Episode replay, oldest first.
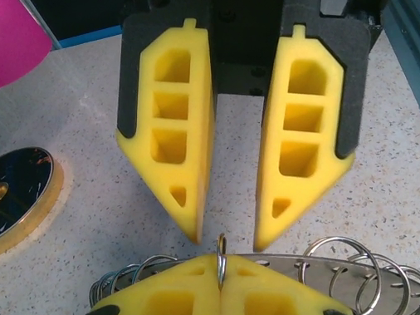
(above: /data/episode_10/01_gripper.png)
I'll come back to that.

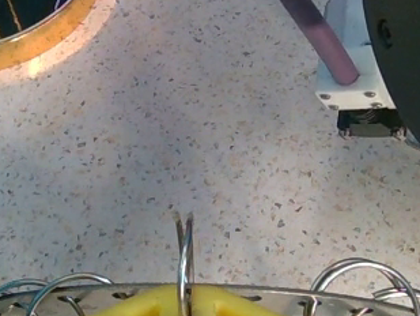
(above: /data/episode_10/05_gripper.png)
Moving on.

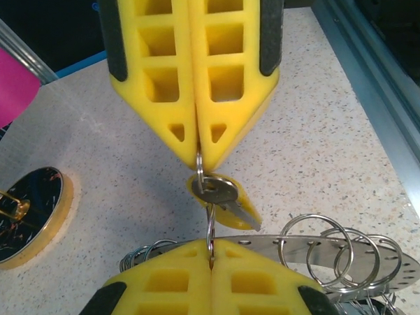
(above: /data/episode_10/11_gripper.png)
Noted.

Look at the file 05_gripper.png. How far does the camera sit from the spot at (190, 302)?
approximately 8.4cm
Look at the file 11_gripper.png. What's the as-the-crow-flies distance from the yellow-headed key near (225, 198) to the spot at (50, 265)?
approximately 33.8cm
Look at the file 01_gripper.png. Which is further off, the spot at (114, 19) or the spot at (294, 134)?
the spot at (114, 19)
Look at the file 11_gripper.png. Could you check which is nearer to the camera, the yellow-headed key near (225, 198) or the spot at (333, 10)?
the yellow-headed key near (225, 198)
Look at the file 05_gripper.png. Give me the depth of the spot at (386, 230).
approximately 25.8cm
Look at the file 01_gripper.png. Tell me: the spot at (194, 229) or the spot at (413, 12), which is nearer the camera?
the spot at (194, 229)
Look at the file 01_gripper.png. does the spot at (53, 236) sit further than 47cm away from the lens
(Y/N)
N
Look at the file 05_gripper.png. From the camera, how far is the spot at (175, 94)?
approximately 30.2cm
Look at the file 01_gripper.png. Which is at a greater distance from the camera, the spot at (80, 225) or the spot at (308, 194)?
the spot at (80, 225)
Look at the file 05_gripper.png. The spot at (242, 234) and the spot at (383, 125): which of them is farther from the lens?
the spot at (242, 234)
